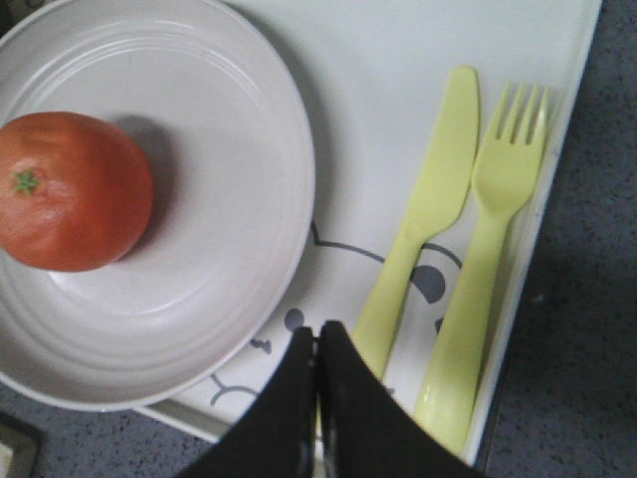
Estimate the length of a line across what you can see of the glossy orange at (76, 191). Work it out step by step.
True size ~ 6.5 cm
Edges: (76, 114), (76, 270)
Size in the image = 270 - 114 = 156 px
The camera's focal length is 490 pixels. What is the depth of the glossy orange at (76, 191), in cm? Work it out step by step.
Distance from the camera = focal length * true size / size in the image = 490 * 6.5 / 156 = 20.4 cm
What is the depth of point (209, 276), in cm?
23.5
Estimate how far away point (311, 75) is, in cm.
23.8
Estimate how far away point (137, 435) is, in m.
0.235
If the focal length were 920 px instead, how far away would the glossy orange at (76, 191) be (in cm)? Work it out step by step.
Distance from the camera = focal length * true size / size in the image = 920 * 6.5 / 156 = 38.3 cm
